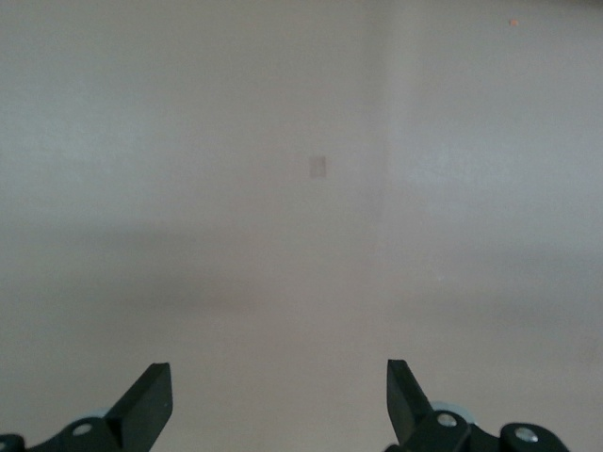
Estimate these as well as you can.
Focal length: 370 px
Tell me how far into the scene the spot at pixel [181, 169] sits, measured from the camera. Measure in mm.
Around 519 mm.

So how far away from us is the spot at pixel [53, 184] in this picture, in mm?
Around 515 mm.

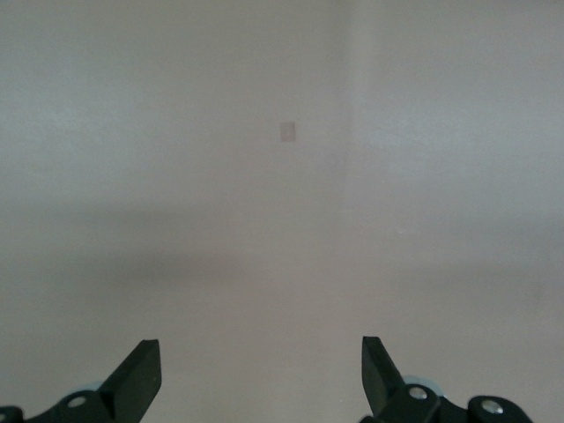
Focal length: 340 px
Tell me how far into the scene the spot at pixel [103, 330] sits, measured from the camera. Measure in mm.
Around 570 mm.

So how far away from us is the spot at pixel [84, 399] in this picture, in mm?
Around 104 mm.

